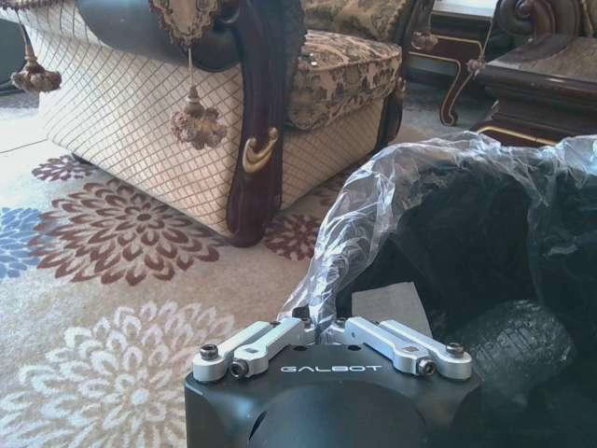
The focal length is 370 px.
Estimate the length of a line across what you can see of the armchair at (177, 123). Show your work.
Physical size ≈ 127.6 cm
Endpoints: (44, 123), (398, 123)
Size in the image = 398 - 44 = 354 px
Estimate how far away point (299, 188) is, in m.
1.09
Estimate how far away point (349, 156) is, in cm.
129.5
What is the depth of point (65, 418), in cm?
59.5
